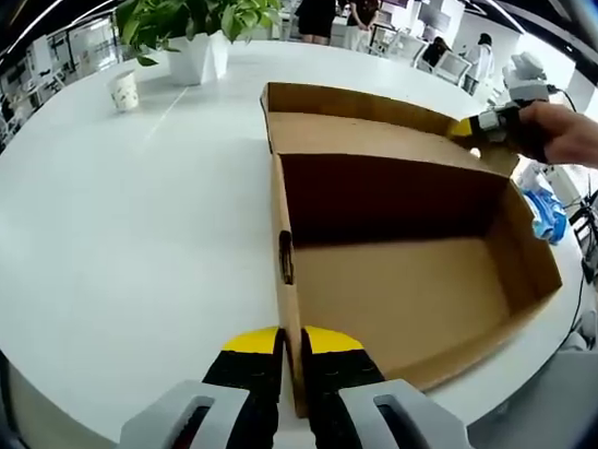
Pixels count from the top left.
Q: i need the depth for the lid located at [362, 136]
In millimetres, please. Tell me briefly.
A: Estimated at 210 millimetres.
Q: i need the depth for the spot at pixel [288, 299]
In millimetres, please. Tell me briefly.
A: Estimated at 102 millimetres.
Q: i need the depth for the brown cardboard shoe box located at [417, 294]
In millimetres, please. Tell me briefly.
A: Estimated at 183 millimetres.
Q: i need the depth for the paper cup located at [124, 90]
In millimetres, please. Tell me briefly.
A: Estimated at 304 millimetres.
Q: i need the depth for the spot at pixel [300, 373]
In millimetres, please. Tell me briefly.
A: Estimated at 83 millimetres.
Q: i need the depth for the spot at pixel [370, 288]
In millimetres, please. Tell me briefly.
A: Estimated at 183 millimetres.
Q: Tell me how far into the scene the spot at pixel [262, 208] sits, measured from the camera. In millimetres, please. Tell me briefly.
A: Depth: 234 millimetres.
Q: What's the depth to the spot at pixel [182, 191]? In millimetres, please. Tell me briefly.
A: That's 236 millimetres.
